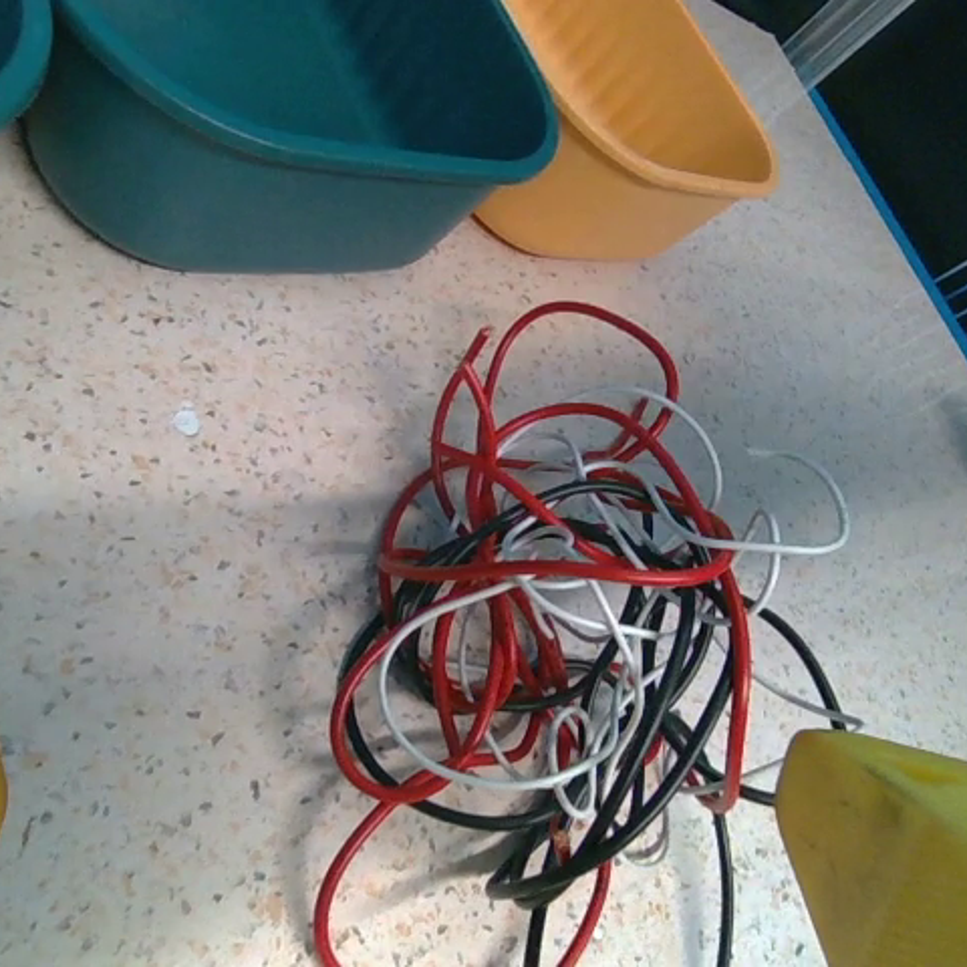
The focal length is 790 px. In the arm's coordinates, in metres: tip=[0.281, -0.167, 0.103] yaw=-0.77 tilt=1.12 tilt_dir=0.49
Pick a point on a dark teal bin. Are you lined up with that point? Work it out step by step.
Dark teal bin: at (218, 135)
Where the gripper would land if lowered straight down: (147, 849)
Gap right in the image ≈ -0.028 m (measured parallel to the ground, though from here the point appears right of the landing spot)
Gap up in the image ≈ 0.133 m
Image right, in the arm's axes = (cos(yaw), sin(yaw)) = (cos(-0.77), sin(-0.77)) = (0.718, -0.696)
Image up, in the arm's axes = (-sin(yaw), cos(yaw)) = (0.696, 0.718)
Move = gap right × image right + gap up × image up = -0.028 × (0.718, -0.696) + 0.133 × (0.696, 0.718) = (0.072, 0.115) m
Target = tip + move = (0.281, -0.167) + (0.072, 0.115) = (0.353, -0.052) m
Length of the move = √(0.072² + 0.115²) = 0.136 m
Lined up (within 0.02 m)? 0.136 ≥ 0.02, so no
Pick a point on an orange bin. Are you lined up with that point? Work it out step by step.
Orange bin: at (665, 142)
Where the gripper would land if lowered straight down: (147, 849)
Gap right in the image ≈ 0.195 m
Gap up in the image ≈ 0.333 m
Image right, in the arm's axes = (cos(yaw), sin(yaw)) = (cos(-0.77), sin(-0.77)) = (0.718, -0.696)
Image up, in the arm's axes = (-sin(yaw), cos(yaw)) = (0.696, 0.718)
Move = gap right × image right + gap up × image up = 0.195 × (0.718, -0.696) + 0.333 × (0.696, 0.718) = (0.372, 0.103) m
Target = tip + move = (0.281, -0.167) + (0.372, 0.103) = (0.653, -0.064) m
Length of the move = √(0.372² + 0.103²) = 0.386 m
Lined up (within 0.02 m)? 0.386 ≥ 0.02, so no
